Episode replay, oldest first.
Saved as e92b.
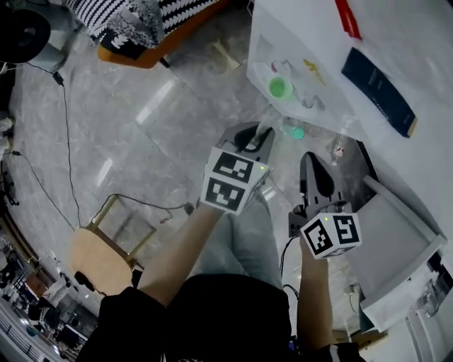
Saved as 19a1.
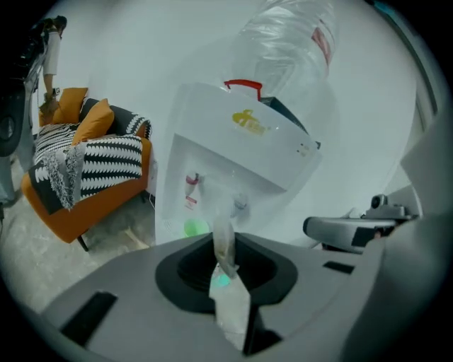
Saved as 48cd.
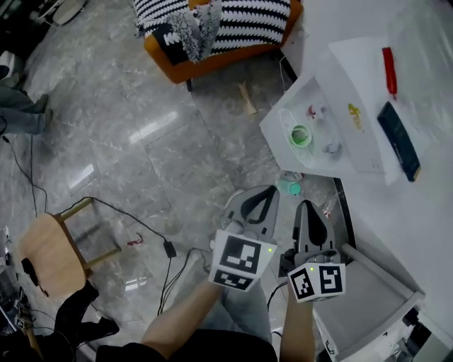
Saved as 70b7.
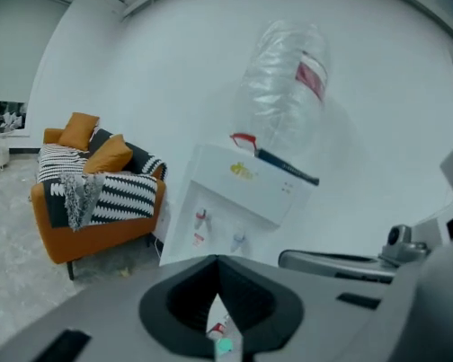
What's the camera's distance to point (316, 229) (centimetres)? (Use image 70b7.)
It's 50.1cm away.

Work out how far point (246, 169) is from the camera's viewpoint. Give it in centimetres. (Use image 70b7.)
The camera is 29.2cm from point (246, 169).

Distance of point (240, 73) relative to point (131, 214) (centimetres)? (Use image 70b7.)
It comes to 91.6cm.

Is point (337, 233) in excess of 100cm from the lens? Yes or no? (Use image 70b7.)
no

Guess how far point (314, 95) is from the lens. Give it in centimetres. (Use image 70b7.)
About 29.0cm.

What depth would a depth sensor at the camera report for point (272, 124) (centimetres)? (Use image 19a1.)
It's roughly 14.9cm from the lens.

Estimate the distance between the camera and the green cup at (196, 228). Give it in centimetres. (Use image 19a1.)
The depth is 31.2cm.

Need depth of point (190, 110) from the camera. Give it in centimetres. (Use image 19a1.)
Approximately 15.8cm.

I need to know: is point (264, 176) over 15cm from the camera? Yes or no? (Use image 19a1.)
yes

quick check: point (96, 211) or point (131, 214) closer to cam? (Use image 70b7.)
I'd say point (96, 211).

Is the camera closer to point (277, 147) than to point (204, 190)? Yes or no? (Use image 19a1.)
yes

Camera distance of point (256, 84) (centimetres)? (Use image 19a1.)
Close to 16.4cm.

